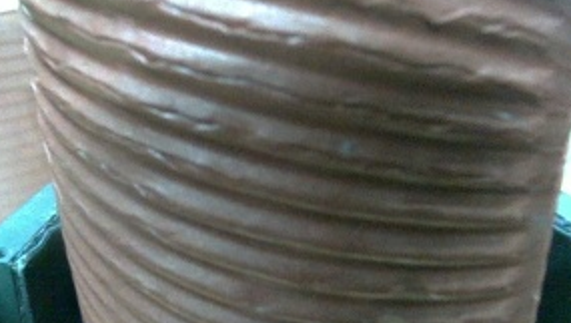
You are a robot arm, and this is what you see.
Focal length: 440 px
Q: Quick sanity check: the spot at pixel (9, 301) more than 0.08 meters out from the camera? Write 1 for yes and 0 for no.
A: 0
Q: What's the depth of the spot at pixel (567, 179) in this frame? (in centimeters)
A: 152.7 centimeters.
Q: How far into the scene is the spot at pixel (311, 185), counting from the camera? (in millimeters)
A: 45 millimeters.
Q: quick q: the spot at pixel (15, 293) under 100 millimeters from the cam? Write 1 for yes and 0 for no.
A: 1
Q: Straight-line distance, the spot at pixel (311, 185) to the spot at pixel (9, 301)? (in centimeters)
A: 5.1 centimeters.
